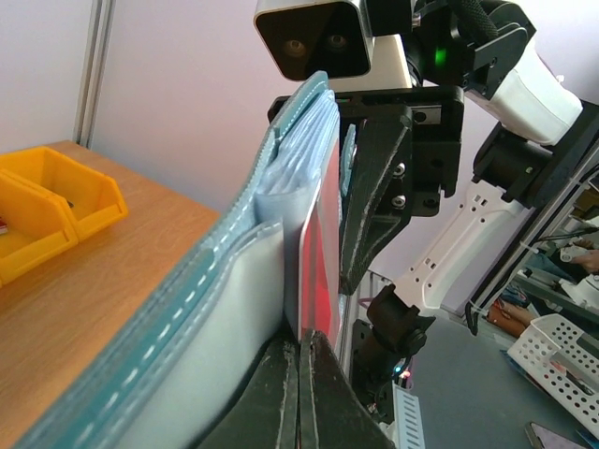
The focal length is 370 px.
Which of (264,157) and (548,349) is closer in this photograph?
(264,157)

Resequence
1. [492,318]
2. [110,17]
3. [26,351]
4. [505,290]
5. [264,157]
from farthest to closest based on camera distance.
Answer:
[505,290] → [492,318] → [110,17] → [26,351] → [264,157]

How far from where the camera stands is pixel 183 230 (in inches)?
28.42

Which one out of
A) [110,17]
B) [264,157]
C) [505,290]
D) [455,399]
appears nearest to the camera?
[264,157]

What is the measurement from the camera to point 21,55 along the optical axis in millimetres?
647

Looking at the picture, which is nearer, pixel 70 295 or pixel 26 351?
pixel 26 351

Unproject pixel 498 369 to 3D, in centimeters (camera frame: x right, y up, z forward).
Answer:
(40.9, -30.1, 73.6)

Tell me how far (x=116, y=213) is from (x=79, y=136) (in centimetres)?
37.2

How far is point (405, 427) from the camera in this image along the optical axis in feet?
1.699

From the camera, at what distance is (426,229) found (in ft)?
2.693

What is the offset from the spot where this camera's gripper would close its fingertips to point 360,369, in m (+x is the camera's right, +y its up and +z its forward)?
(0.100, -0.197, 0.476)

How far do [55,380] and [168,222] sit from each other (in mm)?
378

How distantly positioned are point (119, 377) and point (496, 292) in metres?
0.912

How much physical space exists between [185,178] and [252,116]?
0.223 metres

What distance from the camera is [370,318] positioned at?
0.554 meters

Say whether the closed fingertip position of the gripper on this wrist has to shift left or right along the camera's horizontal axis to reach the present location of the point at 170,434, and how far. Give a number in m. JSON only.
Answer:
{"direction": "left", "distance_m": 0.021}

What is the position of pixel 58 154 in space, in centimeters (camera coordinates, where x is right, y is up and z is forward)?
(-41.0, 11.5, 62.6)

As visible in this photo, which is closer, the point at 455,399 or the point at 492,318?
the point at 455,399

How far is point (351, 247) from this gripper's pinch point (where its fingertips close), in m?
0.062

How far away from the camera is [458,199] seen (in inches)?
30.69

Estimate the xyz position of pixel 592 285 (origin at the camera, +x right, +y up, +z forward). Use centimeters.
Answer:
(98.3, -21.2, 120.4)

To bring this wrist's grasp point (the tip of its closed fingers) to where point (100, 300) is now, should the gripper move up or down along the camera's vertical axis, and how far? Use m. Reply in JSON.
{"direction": "down", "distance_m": 0.075}

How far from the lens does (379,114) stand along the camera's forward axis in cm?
17.1

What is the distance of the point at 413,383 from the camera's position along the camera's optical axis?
1.989 ft

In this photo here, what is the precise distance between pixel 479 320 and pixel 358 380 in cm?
47.9

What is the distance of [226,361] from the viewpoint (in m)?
0.071

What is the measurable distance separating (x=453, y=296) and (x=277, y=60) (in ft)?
2.755
